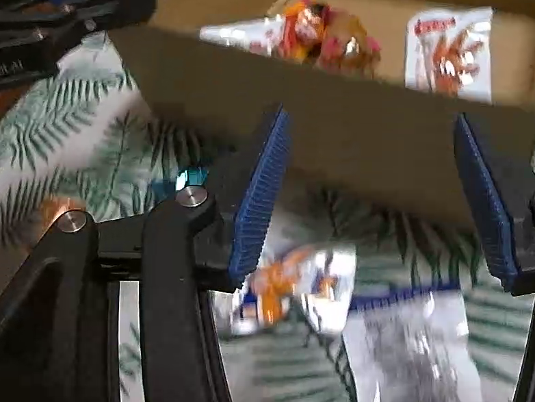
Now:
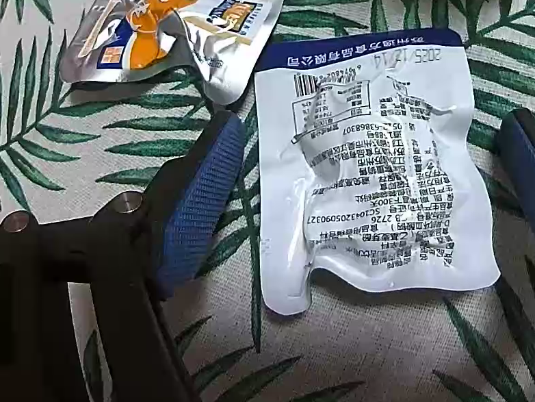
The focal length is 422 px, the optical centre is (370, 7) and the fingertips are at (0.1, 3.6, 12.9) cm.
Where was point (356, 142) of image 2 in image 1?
[406, 357]
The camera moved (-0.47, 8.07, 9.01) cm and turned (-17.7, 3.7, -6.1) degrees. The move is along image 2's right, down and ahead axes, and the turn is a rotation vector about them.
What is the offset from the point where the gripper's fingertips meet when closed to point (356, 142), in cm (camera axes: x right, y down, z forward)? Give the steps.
In image 1: (406, 357)
Lens distortion: too large to triangulate
Estimated depth: about 10.7 cm
Right of the camera: about -0.4 cm
Down from the camera: about 3.6 cm
From the fingertips = (right, down, depth) - fingertips = (-0.4, 3.6, 10.7) - (0.1, 3.6, 12.9) = (-0.5, 0.0, -2.2) cm
Would closing now pinch that exact spot? yes
